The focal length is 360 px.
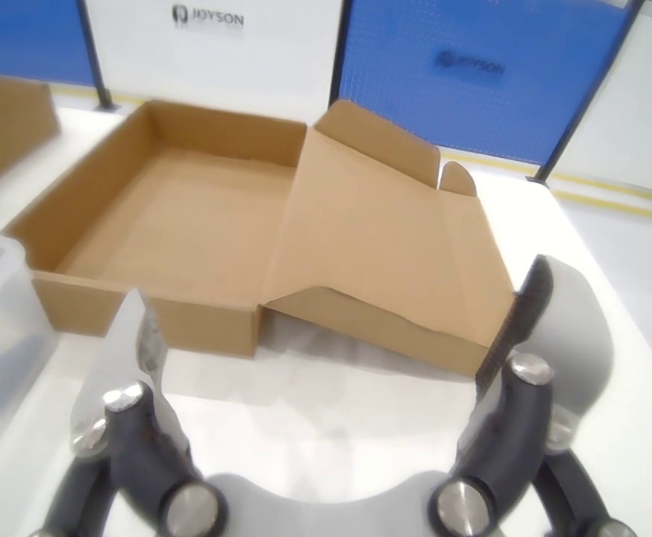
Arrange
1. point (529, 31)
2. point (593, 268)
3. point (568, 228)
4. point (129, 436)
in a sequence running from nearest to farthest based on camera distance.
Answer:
point (129, 436), point (593, 268), point (568, 228), point (529, 31)

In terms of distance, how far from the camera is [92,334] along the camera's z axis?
297 millimetres

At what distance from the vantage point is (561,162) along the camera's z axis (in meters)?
2.394

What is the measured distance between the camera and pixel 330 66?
210.1 centimetres

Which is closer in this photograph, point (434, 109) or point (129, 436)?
point (129, 436)

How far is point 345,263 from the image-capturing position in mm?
323

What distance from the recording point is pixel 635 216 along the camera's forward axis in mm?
2332

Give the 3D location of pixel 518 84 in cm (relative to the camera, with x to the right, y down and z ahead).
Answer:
(115.4, -110.4, 207.5)

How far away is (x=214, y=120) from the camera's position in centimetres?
49.0

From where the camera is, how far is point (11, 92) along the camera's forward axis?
46.9 cm

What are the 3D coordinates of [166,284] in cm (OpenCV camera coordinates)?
(-15.2, 1.6, 34.3)

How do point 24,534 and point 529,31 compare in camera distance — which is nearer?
point 24,534

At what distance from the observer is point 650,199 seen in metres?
2.545

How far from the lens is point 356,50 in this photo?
2.018 m

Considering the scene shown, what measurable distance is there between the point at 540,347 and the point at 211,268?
0.330 m

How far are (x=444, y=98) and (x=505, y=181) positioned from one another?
6.136 ft

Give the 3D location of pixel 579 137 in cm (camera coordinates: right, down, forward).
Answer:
(168.4, -87.1, 227.0)

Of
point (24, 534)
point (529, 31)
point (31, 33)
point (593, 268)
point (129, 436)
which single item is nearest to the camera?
point (129, 436)

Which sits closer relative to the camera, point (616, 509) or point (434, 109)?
point (616, 509)

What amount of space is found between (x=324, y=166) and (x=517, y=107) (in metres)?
2.298

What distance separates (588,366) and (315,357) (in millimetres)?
247

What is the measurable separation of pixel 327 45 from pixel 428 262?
207.4 cm

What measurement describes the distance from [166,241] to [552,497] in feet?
1.268
